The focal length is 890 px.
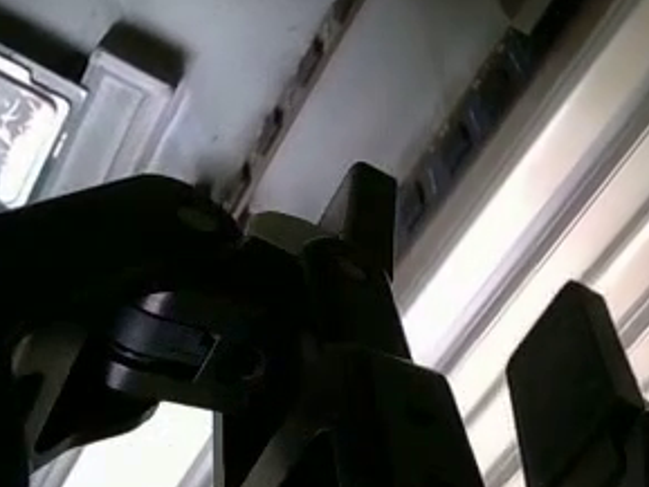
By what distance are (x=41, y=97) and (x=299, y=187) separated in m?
0.059

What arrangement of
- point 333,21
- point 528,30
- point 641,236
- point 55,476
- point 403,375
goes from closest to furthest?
point 403,375 < point 528,30 < point 333,21 < point 641,236 < point 55,476

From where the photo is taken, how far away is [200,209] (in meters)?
0.114

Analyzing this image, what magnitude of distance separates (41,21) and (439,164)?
8.9 centimetres

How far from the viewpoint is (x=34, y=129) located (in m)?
0.195

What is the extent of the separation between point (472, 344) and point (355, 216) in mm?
120

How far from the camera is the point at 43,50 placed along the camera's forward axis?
199mm

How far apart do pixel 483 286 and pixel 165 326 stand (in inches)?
5.63

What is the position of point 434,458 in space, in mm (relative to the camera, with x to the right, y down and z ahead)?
(10, 20, 82)

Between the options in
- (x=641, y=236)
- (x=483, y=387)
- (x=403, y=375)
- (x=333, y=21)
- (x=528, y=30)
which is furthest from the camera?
(x=483, y=387)

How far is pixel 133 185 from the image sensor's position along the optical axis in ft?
0.366

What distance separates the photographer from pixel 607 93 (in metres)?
0.205

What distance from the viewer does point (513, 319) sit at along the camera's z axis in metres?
0.238

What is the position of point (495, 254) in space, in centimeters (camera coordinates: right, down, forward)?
(4.4, 0.3, 22.8)

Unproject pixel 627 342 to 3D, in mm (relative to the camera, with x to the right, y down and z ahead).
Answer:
(85, 28, 240)

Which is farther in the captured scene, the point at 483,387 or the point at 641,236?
the point at 483,387

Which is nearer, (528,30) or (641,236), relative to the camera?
(528,30)

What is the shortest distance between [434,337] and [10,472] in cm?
17.8

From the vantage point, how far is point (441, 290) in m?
0.234

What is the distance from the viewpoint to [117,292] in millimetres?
97

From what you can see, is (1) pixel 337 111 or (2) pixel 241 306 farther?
(1) pixel 337 111

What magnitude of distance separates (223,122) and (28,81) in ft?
0.134

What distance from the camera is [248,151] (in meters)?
0.209
